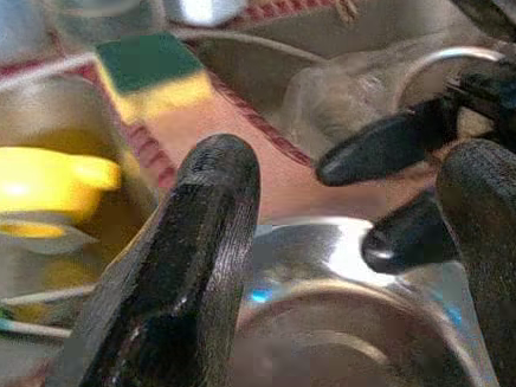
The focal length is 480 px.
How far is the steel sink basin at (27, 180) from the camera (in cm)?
42.5
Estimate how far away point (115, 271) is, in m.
0.065
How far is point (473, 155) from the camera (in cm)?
9.7
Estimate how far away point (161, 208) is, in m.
0.076
